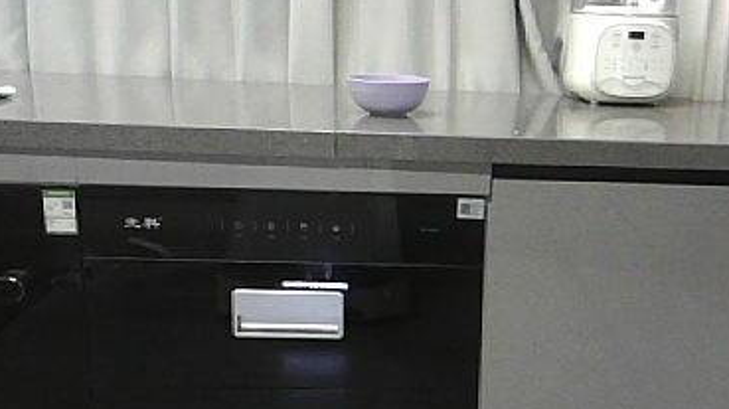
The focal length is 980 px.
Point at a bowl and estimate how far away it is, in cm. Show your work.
Pixel: (386, 95)
Opposite edges: (352, 94), (423, 94)
Size in the image = 423 − 352 = 71 px
Real size ≈ 11.1 cm
Distance = focal length × real size / size in the image = 980 × 11.1 / 71 = 153.2 cm
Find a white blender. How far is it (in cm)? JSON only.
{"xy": [623, 20], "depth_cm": 180.0}
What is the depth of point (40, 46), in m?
1.95
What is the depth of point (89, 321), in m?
1.47
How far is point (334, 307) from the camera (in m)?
1.49
